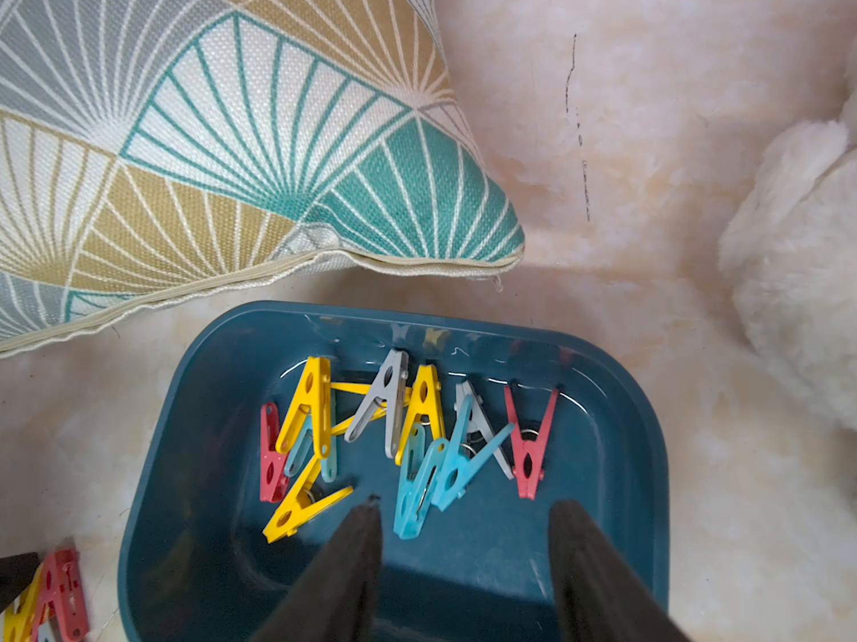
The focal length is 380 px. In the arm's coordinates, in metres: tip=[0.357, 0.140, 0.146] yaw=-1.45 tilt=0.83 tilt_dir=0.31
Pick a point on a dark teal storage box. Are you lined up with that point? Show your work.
Dark teal storage box: at (203, 576)
Where the gripper would land if it went straight down: (510, 494)
Error right in the image ≈ -0.169 m
Error up in the image ≈ -0.041 m
Image right, in the arm's axes = (cos(yaw), sin(yaw)) = (cos(-1.45), sin(-1.45)) = (0.121, -0.993)
Image up, in the arm's axes = (-sin(yaw), cos(yaw)) = (0.993, 0.121)
Move = error right * image right + error up * image up = -0.169 * (0.121, -0.993) + (-0.041) * (0.993, 0.121) = (-0.061, 0.163) m
New position = tip + move = (0.357, 0.140) + (-0.061, 0.163) = (0.296, 0.303) m
Distance to move = sqrt((-0.061)^2 + 0.163^2) = 0.174 m
Lined up (within 0.02 m)? 0.174 >= 0.02, so no
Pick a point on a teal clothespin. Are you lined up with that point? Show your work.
Teal clothespin: at (458, 464)
Where the gripper would land if it went straight down: (510, 494)
Error right in the image ≈ -0.024 m
Error up in the image ≈ 0.015 m
Image right, in the arm's axes = (cos(yaw), sin(yaw)) = (cos(-1.45), sin(-1.45)) = (0.121, -0.993)
Image up, in the arm's axes = (-sin(yaw), cos(yaw)) = (0.993, 0.121)
Move = error right * image right + error up * image up = -0.024 * (0.121, -0.993) + 0.015 * (0.993, 0.121) = (0.012, 0.026) m
New position = tip + move = (0.357, 0.140) + (0.012, 0.026) = (0.369, 0.166) m
Distance to move = sqrt(0.012^2 + 0.026^2) = 0.029 m
Lined up (within 0.02 m)? 0.029 >= 0.02, so no
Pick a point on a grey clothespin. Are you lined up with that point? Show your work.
Grey clothespin: at (477, 424)
Where the gripper would land if it went straight down: (510, 494)
Error right in the image ≈ -0.016 m
Error up in the image ≈ 0.035 m
Image right, in the arm's axes = (cos(yaw), sin(yaw)) = (cos(-1.45), sin(-1.45)) = (0.121, -0.993)
Image up, in the arm's axes = (-sin(yaw), cos(yaw)) = (0.993, 0.121)
Move = error right * image right + error up * image up = -0.016 * (0.121, -0.993) + 0.035 * (0.993, 0.121) = (0.033, 0.020) m
New position = tip + move = (0.357, 0.140) + (0.033, 0.020) = (0.390, 0.160) m
Distance to move = sqrt(0.033^2 + 0.020^2) = 0.039 m
Lined up (within 0.02 m)? 0.039 >= 0.02, so no
